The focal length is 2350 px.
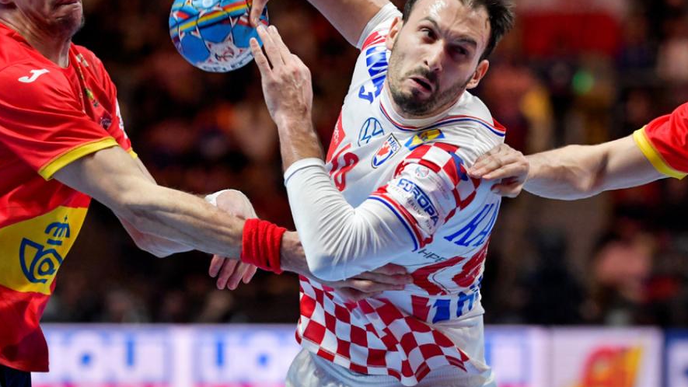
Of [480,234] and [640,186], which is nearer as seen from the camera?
[480,234]

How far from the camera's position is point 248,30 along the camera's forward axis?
872 centimetres

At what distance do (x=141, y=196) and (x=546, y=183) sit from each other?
199 cm

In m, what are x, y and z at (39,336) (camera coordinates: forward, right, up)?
(8.30, -1.07, -0.50)

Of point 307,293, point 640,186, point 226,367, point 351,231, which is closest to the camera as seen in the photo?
point 351,231

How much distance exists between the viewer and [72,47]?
351 inches

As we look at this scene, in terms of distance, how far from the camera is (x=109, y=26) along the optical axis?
89.9ft

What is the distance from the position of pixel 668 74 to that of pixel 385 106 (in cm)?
1769

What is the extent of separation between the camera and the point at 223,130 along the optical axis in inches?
998

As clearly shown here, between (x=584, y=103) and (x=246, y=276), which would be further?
(x=584, y=103)

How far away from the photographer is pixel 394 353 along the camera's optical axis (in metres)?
8.38

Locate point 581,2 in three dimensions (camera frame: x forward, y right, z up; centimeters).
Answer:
(2758, 279, 224)

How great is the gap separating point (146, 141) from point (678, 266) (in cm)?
628

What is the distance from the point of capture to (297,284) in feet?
74.7

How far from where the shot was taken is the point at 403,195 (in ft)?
25.1

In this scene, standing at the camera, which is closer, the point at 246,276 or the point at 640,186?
the point at 246,276

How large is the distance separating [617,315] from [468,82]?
13.4 m

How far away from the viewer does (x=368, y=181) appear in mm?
8392

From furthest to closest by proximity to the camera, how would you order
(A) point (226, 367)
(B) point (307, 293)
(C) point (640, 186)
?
(C) point (640, 186) > (A) point (226, 367) > (B) point (307, 293)

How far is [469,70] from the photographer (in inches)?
329

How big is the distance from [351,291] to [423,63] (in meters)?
0.91

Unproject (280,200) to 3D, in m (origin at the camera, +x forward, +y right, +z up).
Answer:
(24.48, -0.66, -0.08)

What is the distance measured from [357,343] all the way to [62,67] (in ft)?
4.80
